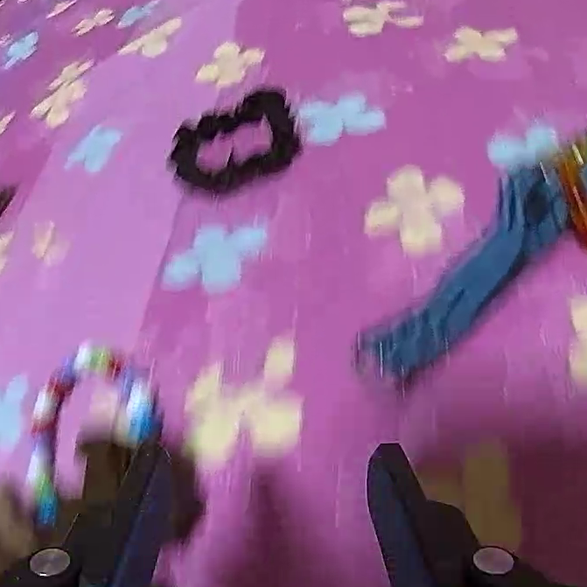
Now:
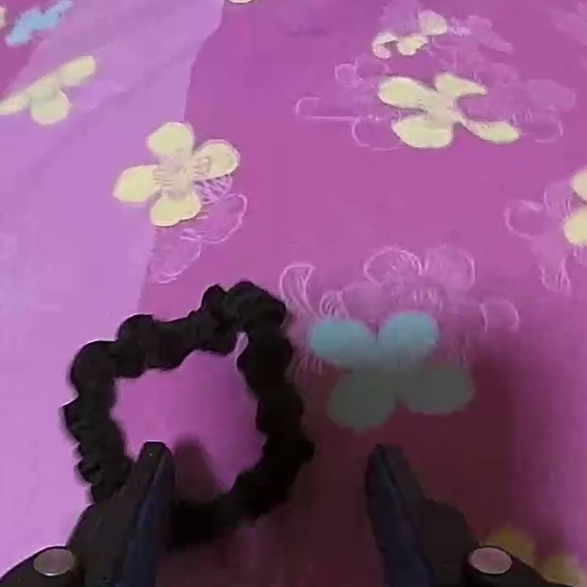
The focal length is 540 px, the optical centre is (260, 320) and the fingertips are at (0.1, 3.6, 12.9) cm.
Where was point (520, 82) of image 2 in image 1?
out of view
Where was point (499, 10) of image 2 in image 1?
out of view
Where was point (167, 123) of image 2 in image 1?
[223, 44]
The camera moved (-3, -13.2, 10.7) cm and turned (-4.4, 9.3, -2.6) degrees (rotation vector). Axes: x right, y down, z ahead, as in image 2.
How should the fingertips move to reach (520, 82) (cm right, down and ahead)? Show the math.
Match in image 1: out of view, so can't triangulate
Depth by eye ≈ 17.8 cm
Right of the camera ≈ 10.2 cm
Down from the camera ≈ -9.3 cm
Offset = (right, down, depth) − fingertips = (10.2, -9.3, 17.8) − (0.1, 3.6, 12.9) = (10.1, -12.9, 4.9) cm
Would closing now pinch that exact spot? no
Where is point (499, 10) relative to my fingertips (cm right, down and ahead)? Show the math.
Match in image 1: out of view, so can't triangulate
Depth by eye ≈ 19.6 cm
Right of the camera ≈ 10.8 cm
Down from the camera ≈ -14.0 cm
Offset = (right, down, depth) − fingertips = (10.8, -14.0, 19.6) − (0.1, 3.6, 12.9) = (10.7, -17.6, 6.7) cm
Would closing now pinch that exact spot? no
